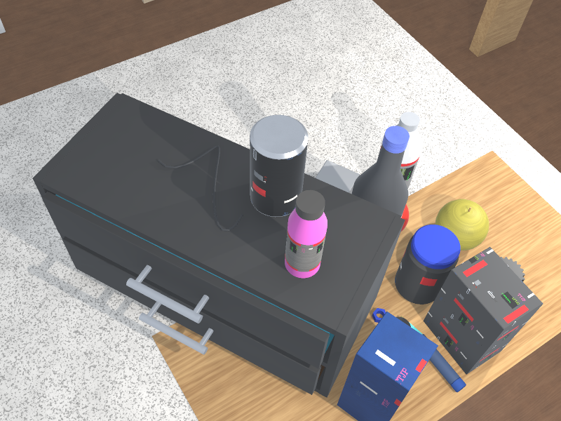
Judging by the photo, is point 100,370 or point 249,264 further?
point 100,370

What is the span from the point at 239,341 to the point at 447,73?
2.427 feet

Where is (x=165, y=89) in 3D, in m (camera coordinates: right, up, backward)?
(-0.226, 0.237, -1.193)

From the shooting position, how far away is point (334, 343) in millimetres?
710

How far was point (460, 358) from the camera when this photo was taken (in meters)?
0.880

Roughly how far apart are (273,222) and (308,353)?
16.6cm

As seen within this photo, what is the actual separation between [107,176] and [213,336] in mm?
268

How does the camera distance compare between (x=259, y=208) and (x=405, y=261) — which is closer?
(x=259, y=208)

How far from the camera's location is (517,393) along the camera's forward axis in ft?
6.034

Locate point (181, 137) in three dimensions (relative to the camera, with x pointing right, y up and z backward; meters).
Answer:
(-0.135, 0.100, -0.836)

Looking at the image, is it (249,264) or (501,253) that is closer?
(249,264)

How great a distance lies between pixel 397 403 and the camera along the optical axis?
71.5cm

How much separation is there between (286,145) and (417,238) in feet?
0.959

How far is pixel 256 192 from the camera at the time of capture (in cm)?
73.9

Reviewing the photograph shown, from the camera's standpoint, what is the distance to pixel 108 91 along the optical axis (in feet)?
3.884

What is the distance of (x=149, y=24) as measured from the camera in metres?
2.736

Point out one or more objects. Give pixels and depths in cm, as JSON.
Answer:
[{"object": "box", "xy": [480, 309], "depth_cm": 77.9}, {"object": "jar", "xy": [427, 263], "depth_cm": 85.0}, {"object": "can", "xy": [277, 164], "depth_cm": 67.6}]

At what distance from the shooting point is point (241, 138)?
112.8 cm
